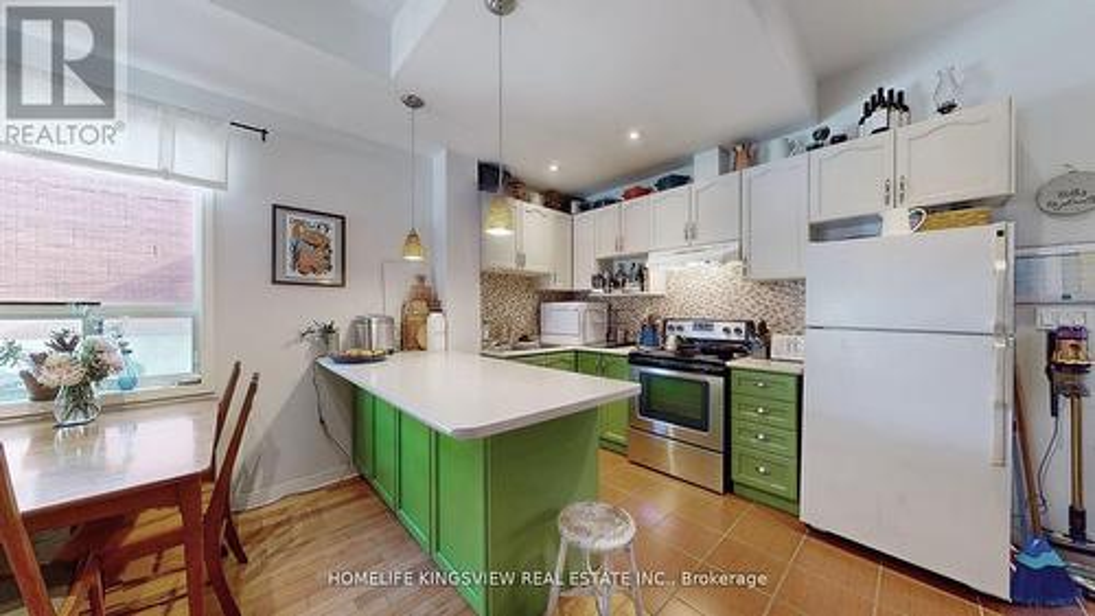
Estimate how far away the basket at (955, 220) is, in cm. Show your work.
Opposite edges: (921, 222), (992, 215)
Real size ≈ 32.5 cm
Size in pixels = sqrt((992 - 921)^2 + (222 - 215)^2) = 71 px
Focal length ≈ 390 px
Depth = focal length * real size / size in pixels = 390 * 32.5 / 71 = 178.5 cm
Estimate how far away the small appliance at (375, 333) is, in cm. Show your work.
Opposite edges: (347, 333), (395, 333)
Real size ≈ 35.3 cm
Size in pixels = 395 - 347 = 48 px
Depth = focal length * real size / size in pixels = 390 * 35.3 / 48 = 286.8 cm
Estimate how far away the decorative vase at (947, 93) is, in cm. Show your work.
Opposite edges: (946, 67), (946, 114)
Real size ≈ 26.2 cm
Size in pixels = 114 - 67 = 47 px
Depth = focal length * real size / size in pixels = 390 * 26.2 / 47 = 217.4 cm
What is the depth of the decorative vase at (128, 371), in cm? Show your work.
Opposite edges: (130, 352), (127, 391)
Real size ≈ 20.8 cm
Size in pixels = sqrt((130 - 127)^2 + (391 - 352)^2) = 39 px
Depth = focal length * real size / size in pixels = 390 * 20.8 / 39 = 208.0 cm
